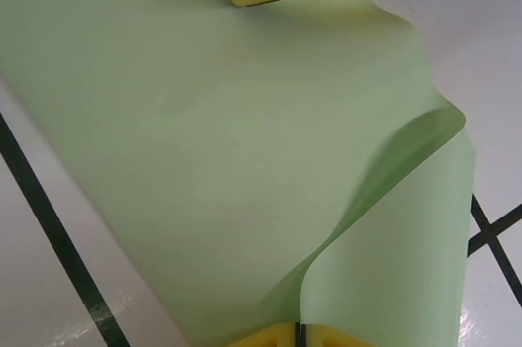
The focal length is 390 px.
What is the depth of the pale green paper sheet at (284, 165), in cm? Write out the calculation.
Real size ≈ 11.1 cm
Endpoints: (50, 140), (470, 186)
Size in the image = sqrt((470 - 50)^2 + (186 - 140)^2) = 423 px
Depth = focal length * real size / size in the image = 390 * 11.1 / 423 = 10.2 cm
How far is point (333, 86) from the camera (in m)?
0.108
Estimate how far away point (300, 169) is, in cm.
10.2
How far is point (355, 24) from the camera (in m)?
0.112
